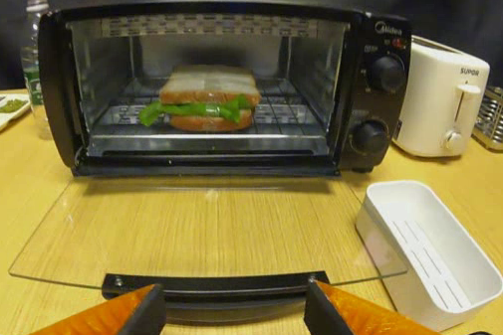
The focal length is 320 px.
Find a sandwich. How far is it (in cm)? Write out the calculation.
Pixel: (208, 97)
Endpoints: (159, 96), (259, 100)
Apparent size = √((259 - 159)² + (100 - 96)²) = 100 px
True size ≈ 10.2 cm
Depth = focal length × true size / apparent size = 320 × 10.2 / 100 = 32.6 cm
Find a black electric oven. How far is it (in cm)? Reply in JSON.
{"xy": [323, 56], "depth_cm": 30.2}
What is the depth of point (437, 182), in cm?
33.0
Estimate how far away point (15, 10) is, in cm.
52.4
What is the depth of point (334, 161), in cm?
31.6
